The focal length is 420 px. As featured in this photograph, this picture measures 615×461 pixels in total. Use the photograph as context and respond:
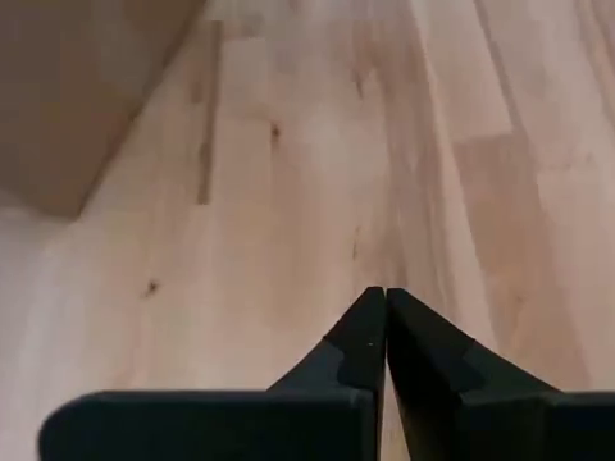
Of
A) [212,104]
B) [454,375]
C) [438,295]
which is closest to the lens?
[454,375]

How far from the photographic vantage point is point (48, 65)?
0.955 ft

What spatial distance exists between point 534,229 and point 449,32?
0.616 feet

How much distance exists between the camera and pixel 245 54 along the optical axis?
1.246ft

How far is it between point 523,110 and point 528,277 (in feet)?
0.421

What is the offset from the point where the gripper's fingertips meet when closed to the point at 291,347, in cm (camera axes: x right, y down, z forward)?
(-3.1, 5.2, 15.0)

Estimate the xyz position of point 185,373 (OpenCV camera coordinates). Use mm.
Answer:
(-76, 90, 267)

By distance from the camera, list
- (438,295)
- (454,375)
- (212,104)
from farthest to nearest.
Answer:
(212,104) → (438,295) → (454,375)

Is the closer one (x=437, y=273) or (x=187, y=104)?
(x=437, y=273)

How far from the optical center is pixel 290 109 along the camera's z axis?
34.0cm

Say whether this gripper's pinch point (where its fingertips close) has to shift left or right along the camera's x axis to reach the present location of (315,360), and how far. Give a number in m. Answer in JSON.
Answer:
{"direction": "left", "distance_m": 0.020}

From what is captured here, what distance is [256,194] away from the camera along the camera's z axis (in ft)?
1.024

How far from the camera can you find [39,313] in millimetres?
314

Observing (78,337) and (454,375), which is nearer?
(454,375)

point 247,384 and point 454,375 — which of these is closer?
point 454,375

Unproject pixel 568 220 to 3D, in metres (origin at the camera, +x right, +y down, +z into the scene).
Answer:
(0.165, -0.006, 0.246)

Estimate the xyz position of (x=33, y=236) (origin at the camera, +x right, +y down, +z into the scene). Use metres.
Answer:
(-0.213, 0.005, 0.346)

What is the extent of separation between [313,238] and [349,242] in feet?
0.082

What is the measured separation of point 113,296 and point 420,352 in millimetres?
283

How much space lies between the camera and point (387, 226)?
10.86 inches

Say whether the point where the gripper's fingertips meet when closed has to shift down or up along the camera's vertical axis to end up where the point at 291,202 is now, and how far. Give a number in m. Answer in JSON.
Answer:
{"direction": "up", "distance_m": 0.040}

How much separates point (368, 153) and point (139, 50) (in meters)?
0.212

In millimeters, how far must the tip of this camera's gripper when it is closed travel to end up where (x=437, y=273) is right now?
158

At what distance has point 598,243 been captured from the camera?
9.26 inches

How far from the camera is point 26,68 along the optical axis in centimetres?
27.9

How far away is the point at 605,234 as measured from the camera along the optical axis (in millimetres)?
236
